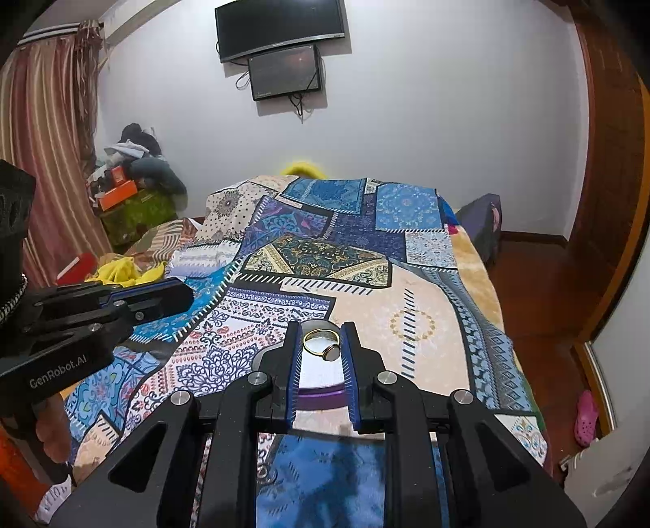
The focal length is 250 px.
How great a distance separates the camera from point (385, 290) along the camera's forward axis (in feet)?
1.116

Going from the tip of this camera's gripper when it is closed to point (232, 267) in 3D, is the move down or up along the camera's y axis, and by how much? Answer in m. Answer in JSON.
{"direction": "up", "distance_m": 0.039}

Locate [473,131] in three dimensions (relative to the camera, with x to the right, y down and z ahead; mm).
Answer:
(914, -794, 1082)

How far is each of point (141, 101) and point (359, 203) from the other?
184.2 cm

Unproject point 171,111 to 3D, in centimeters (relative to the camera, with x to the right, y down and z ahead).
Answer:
(-100.0, -108.5, 127.0)

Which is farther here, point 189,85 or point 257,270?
point 189,85

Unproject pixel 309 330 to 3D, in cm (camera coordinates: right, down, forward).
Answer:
(-0.7, 6.6, 26.3)

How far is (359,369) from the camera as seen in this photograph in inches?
3.28

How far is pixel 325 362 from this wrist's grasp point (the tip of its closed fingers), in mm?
114

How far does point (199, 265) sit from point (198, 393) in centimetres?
43.1

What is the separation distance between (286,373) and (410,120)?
1.468 metres

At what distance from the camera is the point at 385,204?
711 mm

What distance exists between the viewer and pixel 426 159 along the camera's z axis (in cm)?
126.1

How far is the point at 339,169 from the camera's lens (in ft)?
4.596

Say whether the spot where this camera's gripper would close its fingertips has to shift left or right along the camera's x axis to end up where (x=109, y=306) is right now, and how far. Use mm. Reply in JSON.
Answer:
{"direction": "left", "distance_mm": 102}

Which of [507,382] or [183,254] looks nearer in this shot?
[507,382]

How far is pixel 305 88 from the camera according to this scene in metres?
1.079

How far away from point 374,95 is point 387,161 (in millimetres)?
401

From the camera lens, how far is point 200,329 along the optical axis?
0.306m

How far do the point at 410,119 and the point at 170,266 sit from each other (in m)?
1.348

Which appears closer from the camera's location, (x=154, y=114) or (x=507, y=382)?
(x=507, y=382)

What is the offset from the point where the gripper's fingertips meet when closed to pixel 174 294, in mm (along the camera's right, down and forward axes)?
(-81, -22, -5)

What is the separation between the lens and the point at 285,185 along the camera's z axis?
2.657ft

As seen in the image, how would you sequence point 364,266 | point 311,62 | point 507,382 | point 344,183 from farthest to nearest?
point 311,62 > point 344,183 > point 364,266 > point 507,382

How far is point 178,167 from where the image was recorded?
1.516 meters

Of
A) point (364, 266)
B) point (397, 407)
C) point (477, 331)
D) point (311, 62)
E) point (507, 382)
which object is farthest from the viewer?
point (311, 62)

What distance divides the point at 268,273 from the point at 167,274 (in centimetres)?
42.0
